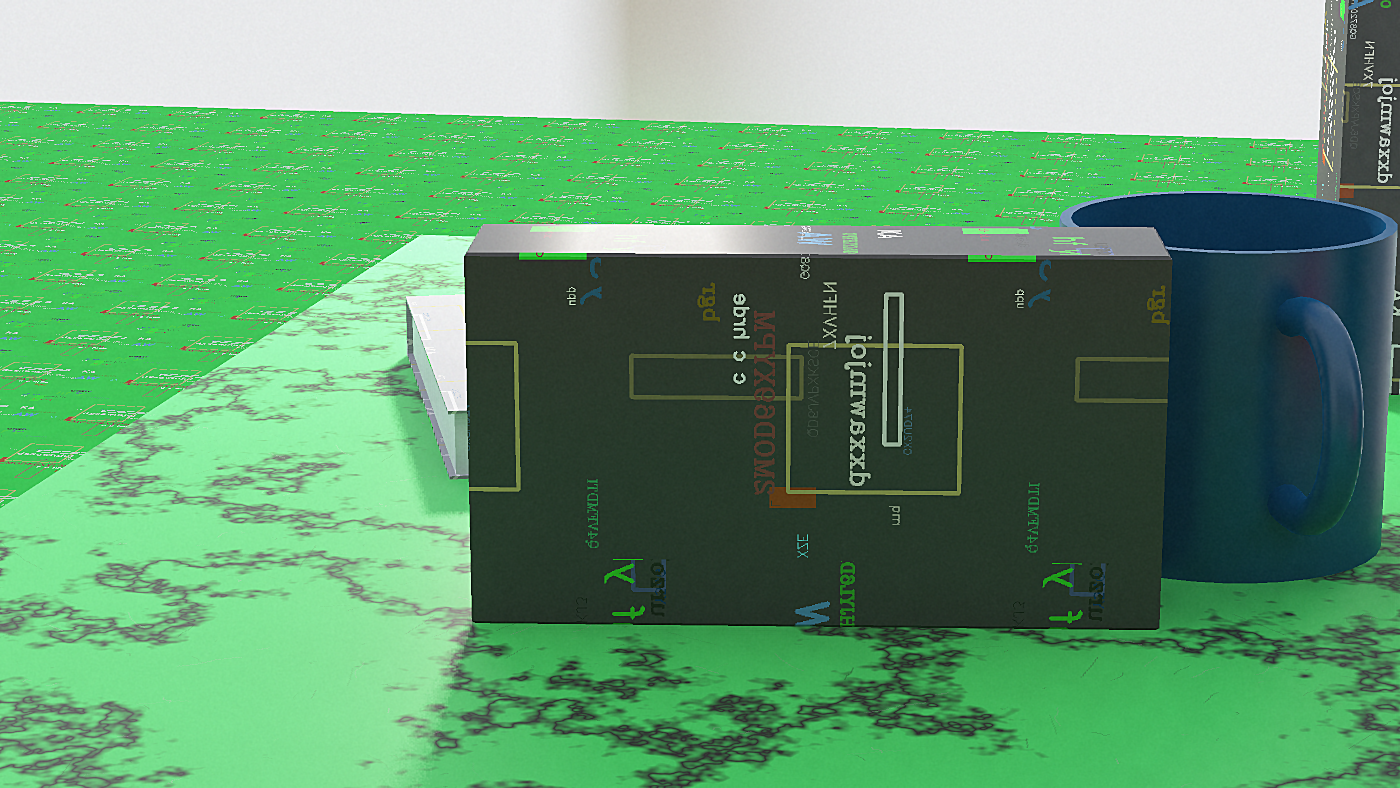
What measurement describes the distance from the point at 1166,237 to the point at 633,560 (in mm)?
200

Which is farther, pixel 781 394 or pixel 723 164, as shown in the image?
pixel 723 164

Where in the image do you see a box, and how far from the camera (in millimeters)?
[817,425], 752 millimeters

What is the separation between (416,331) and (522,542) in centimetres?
28.2

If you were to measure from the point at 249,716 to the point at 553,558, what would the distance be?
0.315 feet

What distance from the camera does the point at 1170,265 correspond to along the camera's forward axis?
739 millimetres

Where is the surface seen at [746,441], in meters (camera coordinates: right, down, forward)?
(0.012, 0.012, 0.754)

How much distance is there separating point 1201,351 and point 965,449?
0.076 metres

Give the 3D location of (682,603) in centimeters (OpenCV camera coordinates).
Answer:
(-0.4, 5.3, 76.5)

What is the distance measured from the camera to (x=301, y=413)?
3.205 feet

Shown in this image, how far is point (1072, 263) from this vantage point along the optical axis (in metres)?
0.740

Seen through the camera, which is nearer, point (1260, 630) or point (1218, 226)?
point (1260, 630)

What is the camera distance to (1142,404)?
2.453 ft

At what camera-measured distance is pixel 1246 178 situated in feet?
16.376

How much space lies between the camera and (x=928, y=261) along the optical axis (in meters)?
0.741

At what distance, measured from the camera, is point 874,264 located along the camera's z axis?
2.435ft

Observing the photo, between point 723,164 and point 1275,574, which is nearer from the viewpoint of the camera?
point 1275,574

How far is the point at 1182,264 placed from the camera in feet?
2.569
